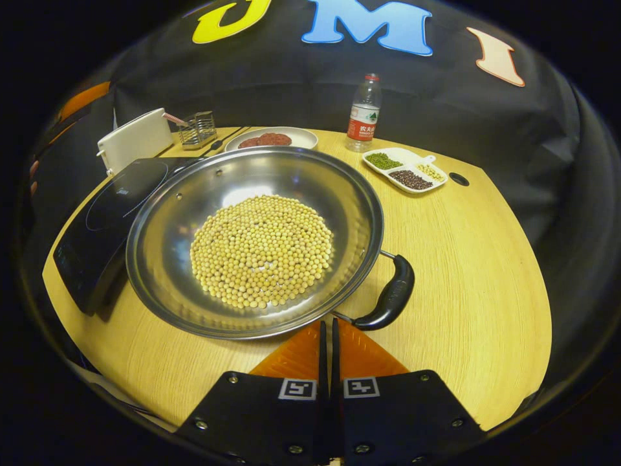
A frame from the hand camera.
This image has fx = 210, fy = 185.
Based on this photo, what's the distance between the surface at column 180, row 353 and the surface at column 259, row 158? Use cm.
It comes to 29.3 centimetres.
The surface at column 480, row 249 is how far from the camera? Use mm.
I'd say 243 millimetres.
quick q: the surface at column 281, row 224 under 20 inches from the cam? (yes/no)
yes
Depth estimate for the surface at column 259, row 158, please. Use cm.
Estimated at 27.2 centimetres.
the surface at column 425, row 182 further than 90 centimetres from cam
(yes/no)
no
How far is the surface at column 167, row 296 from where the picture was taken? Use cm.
The surface at column 167, row 296 sits about 15.2 centimetres away.
